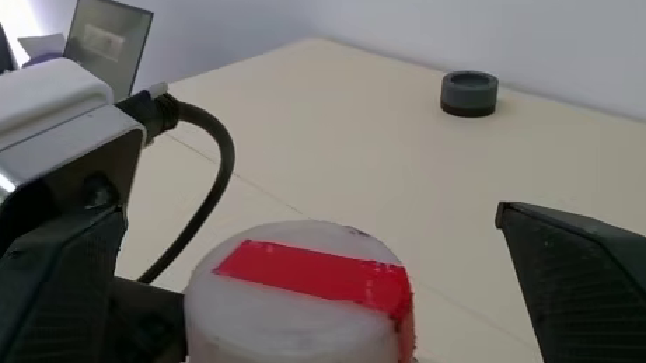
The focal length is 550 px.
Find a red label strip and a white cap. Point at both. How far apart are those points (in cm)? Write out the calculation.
Red label strip: at (373, 285), depth ≈ 8.3 cm
White cap: at (301, 352), depth ≈ 7.4 cm
Difference across the image ≈ 1.4 cm
Depth difference = 8.3 - 7.4 = 0.9 cm
Total distance = √(difference across the image² + depth difference²) = √(1.4² + 0.9²) = 1.7 cm
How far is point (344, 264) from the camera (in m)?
0.087
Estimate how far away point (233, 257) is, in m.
0.099
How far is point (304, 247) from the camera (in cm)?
9.3
